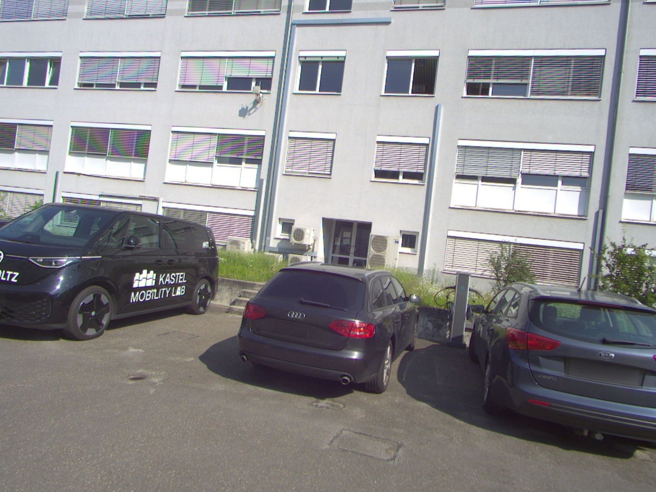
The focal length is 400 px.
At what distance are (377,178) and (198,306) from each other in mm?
11564

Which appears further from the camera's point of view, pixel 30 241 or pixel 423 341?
pixel 423 341

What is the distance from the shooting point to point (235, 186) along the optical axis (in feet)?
53.7

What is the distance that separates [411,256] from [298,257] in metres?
4.10

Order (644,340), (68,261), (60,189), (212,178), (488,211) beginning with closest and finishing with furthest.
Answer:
(644,340) < (68,261) < (488,211) < (212,178) < (60,189)

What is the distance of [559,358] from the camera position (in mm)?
3711

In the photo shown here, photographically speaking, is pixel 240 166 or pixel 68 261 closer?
pixel 68 261

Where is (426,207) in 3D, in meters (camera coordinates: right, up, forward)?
(3.45, 1.30, 14.20)

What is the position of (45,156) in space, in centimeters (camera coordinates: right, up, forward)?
(-1301, 396, 1897)

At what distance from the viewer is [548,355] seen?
3.69 m

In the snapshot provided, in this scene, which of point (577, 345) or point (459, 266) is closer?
point (577, 345)

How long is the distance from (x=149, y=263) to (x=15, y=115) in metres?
18.3

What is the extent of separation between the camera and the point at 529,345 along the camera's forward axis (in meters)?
3.84

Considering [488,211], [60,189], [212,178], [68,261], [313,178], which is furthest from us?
[60,189]

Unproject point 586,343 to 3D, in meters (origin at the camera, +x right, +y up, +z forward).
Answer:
(2.41, -0.87, 3.70)

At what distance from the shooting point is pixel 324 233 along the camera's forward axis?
51.5 feet

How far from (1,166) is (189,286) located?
1785 cm

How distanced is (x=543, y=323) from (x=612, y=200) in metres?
11.5

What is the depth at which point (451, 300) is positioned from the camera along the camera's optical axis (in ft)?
30.1

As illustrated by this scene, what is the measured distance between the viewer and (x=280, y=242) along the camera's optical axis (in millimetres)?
15554

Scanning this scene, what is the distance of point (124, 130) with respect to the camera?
1787 cm

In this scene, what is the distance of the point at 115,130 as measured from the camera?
58.7 feet

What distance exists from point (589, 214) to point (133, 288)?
523 inches
